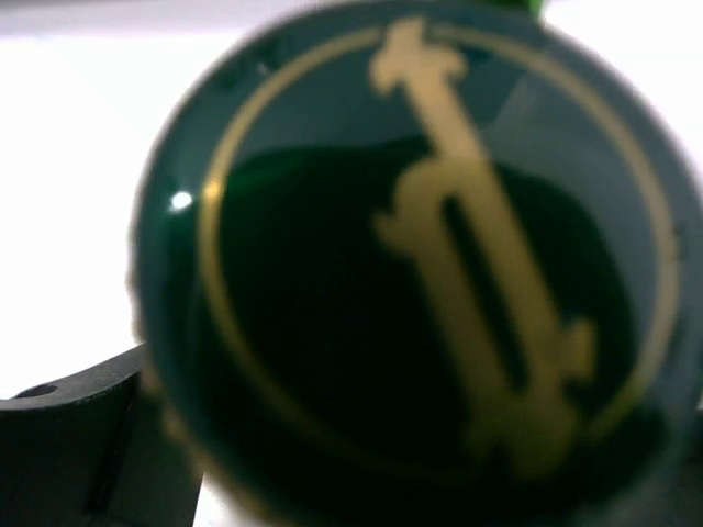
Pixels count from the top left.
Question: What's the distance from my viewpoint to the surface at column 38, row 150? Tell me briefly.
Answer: From the viewpoint of this photo, the surface at column 38, row 150 is 24.8 centimeters away.

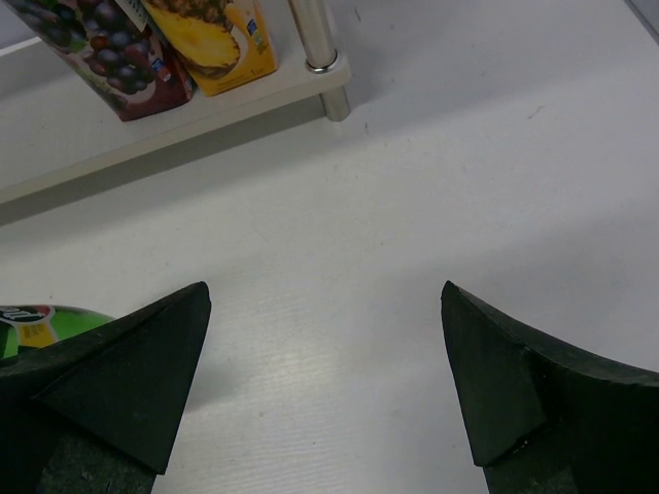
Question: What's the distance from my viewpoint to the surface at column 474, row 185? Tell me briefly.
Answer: From the viewpoint of this photo, the surface at column 474, row 185 is 33.9 centimeters away.

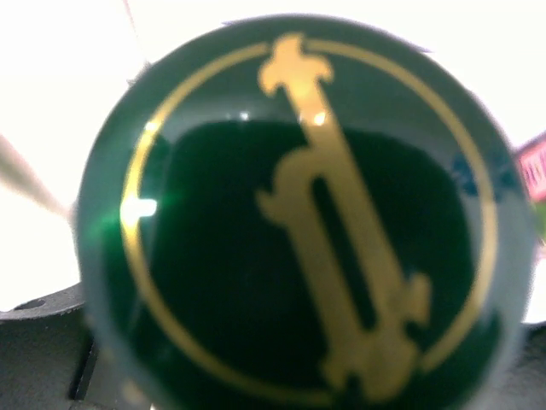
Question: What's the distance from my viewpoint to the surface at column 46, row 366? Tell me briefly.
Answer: From the viewpoint of this photo, the surface at column 46, row 366 is 3.0 centimeters away.

